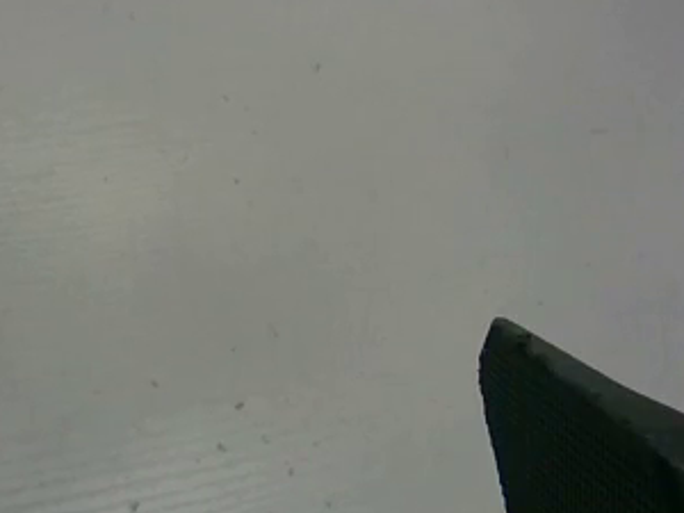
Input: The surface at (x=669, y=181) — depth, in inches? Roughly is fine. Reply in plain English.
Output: The depth is 18 inches.
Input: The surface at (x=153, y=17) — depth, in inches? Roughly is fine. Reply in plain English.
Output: The depth is 12 inches.
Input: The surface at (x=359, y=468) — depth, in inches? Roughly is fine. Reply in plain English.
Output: The depth is 13 inches.
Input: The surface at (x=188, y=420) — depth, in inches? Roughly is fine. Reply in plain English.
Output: The depth is 12 inches.
